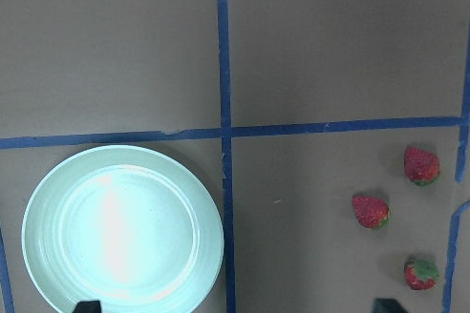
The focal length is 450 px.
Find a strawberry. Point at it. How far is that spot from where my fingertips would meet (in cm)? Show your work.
Where the fingertips would meet: pixel (235, 311), depth ~ 15.9 cm
Strawberry: pixel (371, 209), depth ~ 43.9 cm
Ahead = object depth - fingertip depth = 43.9 - 15.9 = 28.0 cm
Right of the fingertips ~ 15.3 cm
Down from the fingertips ~ -3.3 cm
Distance = sqrt(ahead**2 + right**2 + down**2) = sqrt(28.0**2 + 15.3**2 + (-3.3)**2) = 32.1 cm
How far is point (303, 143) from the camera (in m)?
0.446
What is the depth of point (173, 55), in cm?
42.2
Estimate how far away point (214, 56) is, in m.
0.423
